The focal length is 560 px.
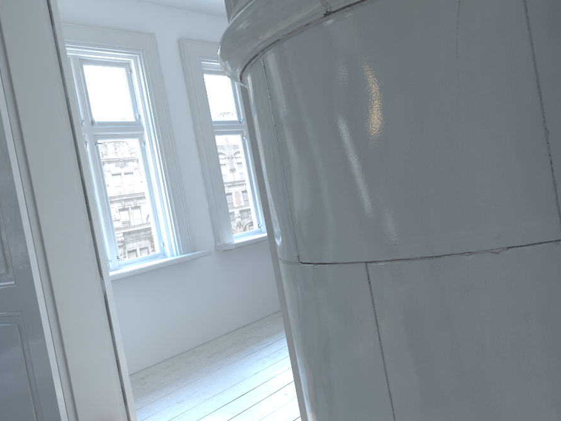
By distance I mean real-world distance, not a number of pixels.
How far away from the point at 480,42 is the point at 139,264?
151 inches

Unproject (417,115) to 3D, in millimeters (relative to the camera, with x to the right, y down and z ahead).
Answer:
(159, -110, 662)

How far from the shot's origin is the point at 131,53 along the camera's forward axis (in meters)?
4.33

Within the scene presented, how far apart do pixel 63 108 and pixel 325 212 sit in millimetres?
2185

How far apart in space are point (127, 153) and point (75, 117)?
171 centimetres

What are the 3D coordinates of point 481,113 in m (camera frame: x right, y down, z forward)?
(0.23, -0.11, 0.64)

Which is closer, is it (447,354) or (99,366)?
(447,354)

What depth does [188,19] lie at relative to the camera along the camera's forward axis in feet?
16.1

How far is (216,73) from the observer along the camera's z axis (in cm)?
518

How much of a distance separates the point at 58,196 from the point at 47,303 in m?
0.47

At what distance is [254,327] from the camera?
4801 mm

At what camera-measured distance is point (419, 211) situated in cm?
67

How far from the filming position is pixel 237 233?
5.16 metres

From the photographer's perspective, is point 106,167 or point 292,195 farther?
point 106,167

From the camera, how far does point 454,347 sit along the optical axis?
670 millimetres

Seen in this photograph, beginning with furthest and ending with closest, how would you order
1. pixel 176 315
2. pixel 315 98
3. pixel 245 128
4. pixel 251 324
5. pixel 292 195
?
pixel 245 128 → pixel 251 324 → pixel 176 315 → pixel 292 195 → pixel 315 98

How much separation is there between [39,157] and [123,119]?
1.94 metres

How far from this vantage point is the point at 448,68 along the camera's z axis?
0.64 metres

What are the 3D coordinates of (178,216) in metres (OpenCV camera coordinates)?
(-0.81, 0.05, 4.45)

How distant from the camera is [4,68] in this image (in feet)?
7.91

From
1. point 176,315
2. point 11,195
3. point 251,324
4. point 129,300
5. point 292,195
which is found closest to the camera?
point 292,195

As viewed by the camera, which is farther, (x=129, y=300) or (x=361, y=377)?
(x=129, y=300)

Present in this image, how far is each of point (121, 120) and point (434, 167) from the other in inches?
156
